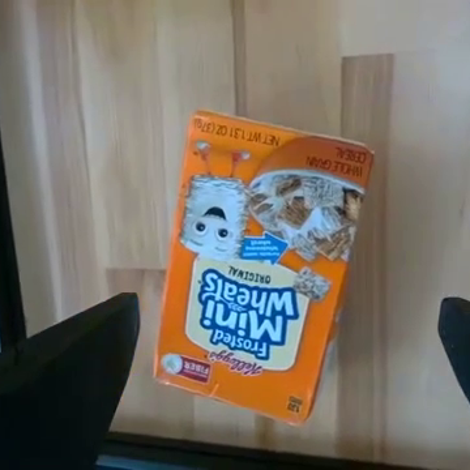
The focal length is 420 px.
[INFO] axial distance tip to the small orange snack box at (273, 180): 0.065 m
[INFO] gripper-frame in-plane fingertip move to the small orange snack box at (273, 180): 0.003 m to the left, 0.020 m up
